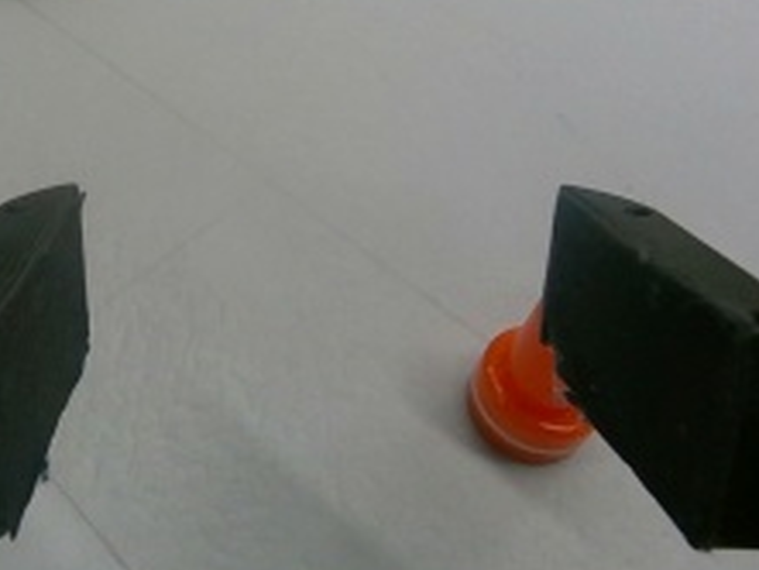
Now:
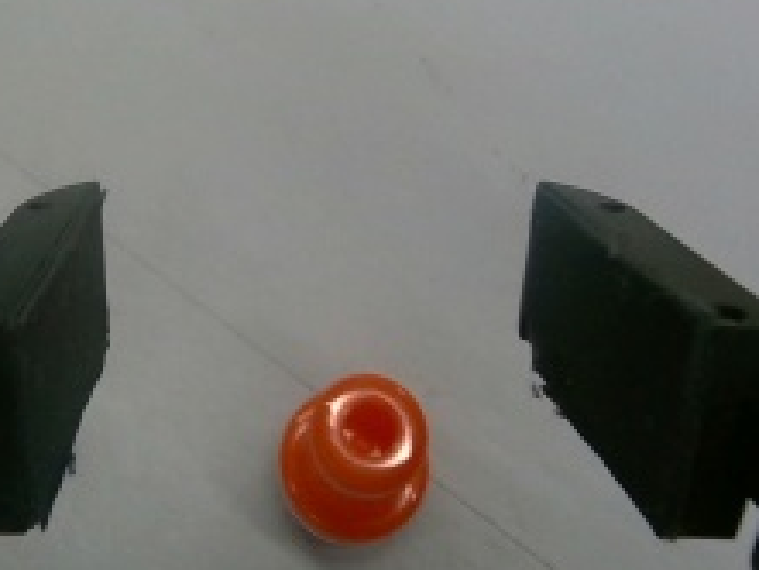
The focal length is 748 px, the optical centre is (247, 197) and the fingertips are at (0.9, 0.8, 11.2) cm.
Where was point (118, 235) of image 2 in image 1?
[316, 211]
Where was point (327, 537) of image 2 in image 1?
[522, 446]
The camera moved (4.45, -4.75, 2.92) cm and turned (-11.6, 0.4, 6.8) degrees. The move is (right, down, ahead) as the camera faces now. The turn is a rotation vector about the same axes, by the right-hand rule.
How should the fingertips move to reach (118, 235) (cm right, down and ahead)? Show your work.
Same point in image 1: (316, 211)
Lens distortion: small
With the camera's turn undone = (316, 211) rotated by (11.6, -0.4, -6.8) degrees = (304, 50)
Shift in x = 304 − 118 = 186 px
Pixels from centre = 304 − 247 = 57 px
Depth = (focal length × move right − pixels from centre × move ahead) ÷ shift = (748 × 4.45 − 57 × 2.92) ÷ 186 = (3328.6 − 166.44) ÷ 186 = 3162.16 ÷ 186 = 17.0 cm
Right of the camera = (x − centre x) × depth ÷ focal length = (118 − 247) × 17.0 ÷ 748 = -2.9 cm
Down from the camera = (y − centre y) × depth ÷ focal length = (235 − 197) × 17.0 ÷ 748 = 0.9 cm
Offset = (right, down, depth) − fingertips = (-2.9, 0.9, 17.0) − (0.9, 0.8, 11.2) = (-3.8, 0.1, 5.8) cm
Is that point where the fingertips would close? no
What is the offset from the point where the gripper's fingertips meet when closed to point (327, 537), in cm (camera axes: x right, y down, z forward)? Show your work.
Same point in image 1: (522, 446)
Lens distortion: small
With the camera's turn undone = (522, 446) rotated by (11.6, -0.4, -6.8) degrees = (523, 254)
Shift in y = 254 − 537 = -283 px
Pixels from centre = 254 − 197 = 57 px
Depth = (focal length × move down − pixels from centre × move ahead) ÷ shift = (748 × (-4.75) − 57 × 2.92) ÷ (-283) = (-3553 − 166.44) ÷ (-283) = -3719.44 ÷ (-283) = 13.1 cm
Right of the camera = (x − centre x) × depth ÷ focal length = (327 − 247) × 13.1 ÷ 748 = 1.4 cm
Down from the camera = (y − centre y) × depth ÷ focal length = (537 − 197) × 13.1 ÷ 748 = 6.0 cm
Offset = (right, down, depth) − fingertips = (1.4, 6.0, 13.1) − (0.9, 0.8, 11.2) = (0.5, 5.2, 1.9) cm
Is that point where the fingertips would close? no
